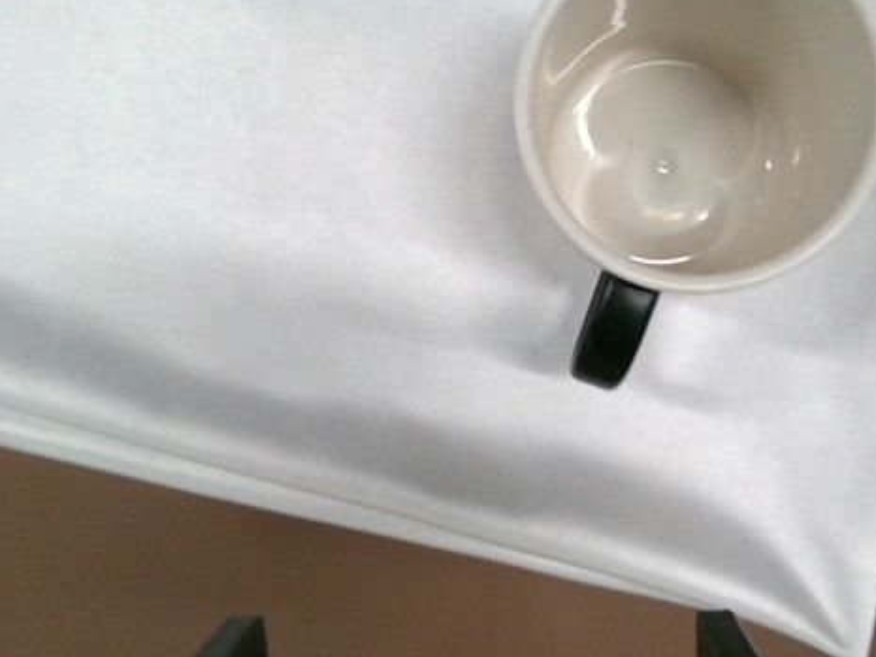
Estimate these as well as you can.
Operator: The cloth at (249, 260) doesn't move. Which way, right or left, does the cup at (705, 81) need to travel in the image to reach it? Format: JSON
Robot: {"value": "left"}
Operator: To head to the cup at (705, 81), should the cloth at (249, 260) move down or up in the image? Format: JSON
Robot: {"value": "up"}
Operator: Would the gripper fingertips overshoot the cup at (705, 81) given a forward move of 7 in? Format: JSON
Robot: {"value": true}
